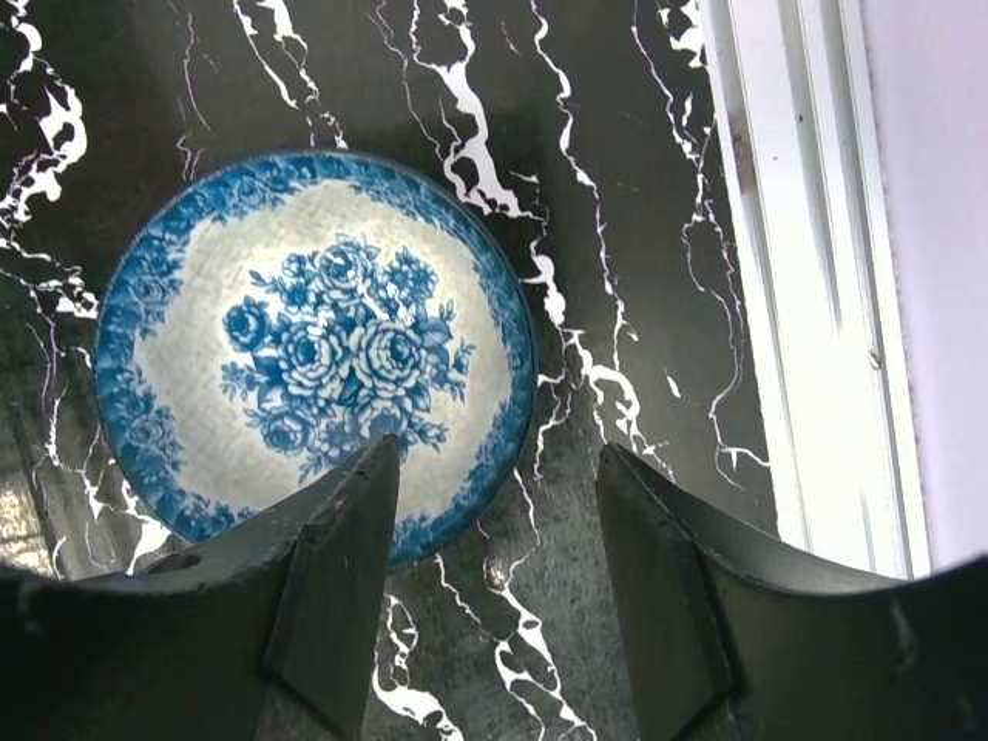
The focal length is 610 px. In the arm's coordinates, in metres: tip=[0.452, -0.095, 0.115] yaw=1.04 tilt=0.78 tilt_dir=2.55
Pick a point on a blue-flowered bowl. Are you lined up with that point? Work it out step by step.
Blue-flowered bowl: at (314, 304)
Spot straight below the gripper: (487, 435)
Offset right in the picture ≈ -0.057 m
Offset up in the picture ≈ 0.040 m
Picture right, in the arm's axes = (cos(yaw), sin(yaw)) = (cos(1.04), sin(1.04)) = (0.506, 0.862)
Picture up, in the arm's axes = (-sin(yaw), cos(yaw)) = (-0.862, 0.506)
Move = offset right × picture right + offset up × picture up = -0.057 × (0.506, 0.862) + 0.040 × (-0.862, 0.506) = (-0.063, -0.029) m
New position = tip + move = (0.452, -0.095) + (-0.063, -0.029) = (0.389, -0.124) m
Distance to move = √((-0.063)² + (-0.029)²) = 0.069 m
Lined up (within 0.02 m)? 0.069 ≥ 0.02, so no
